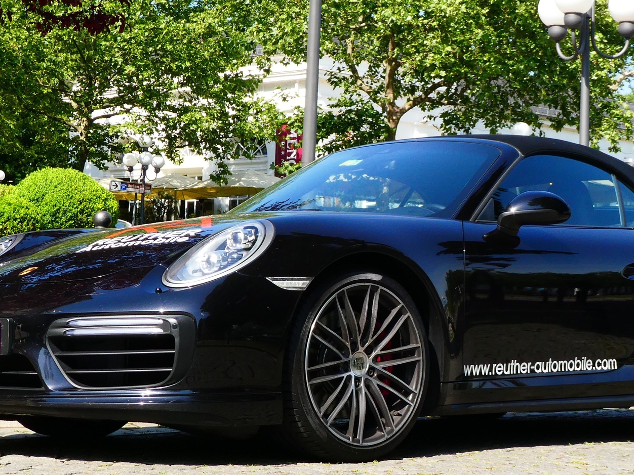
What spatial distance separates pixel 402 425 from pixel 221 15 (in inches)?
1496

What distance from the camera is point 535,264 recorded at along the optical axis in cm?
560

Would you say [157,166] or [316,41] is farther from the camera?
[157,166]

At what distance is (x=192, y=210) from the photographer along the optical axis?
53473 millimetres

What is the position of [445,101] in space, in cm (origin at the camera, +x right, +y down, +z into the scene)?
(330, -349, 3391)

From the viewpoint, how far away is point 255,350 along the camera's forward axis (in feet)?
15.4

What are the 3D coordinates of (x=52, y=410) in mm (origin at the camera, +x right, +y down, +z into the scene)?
(-928, 609, 4731)

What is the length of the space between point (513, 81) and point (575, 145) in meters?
28.3

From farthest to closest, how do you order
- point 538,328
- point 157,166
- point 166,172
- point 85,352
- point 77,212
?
point 166,172, point 157,166, point 77,212, point 538,328, point 85,352

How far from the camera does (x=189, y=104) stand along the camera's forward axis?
4238 cm

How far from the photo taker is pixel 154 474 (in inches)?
184

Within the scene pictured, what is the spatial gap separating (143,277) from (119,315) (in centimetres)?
18

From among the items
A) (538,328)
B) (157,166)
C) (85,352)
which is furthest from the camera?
(157,166)

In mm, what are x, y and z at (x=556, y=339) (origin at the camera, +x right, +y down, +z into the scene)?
(1028, 440, 5668)

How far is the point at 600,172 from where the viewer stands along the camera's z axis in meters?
6.33

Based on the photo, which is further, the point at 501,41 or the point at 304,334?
the point at 501,41

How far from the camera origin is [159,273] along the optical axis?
481cm

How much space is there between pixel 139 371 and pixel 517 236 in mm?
1804

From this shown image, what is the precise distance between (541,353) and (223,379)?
1593mm

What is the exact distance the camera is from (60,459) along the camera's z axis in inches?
198

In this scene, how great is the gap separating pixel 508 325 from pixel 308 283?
41.0 inches

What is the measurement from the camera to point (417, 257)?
5209mm
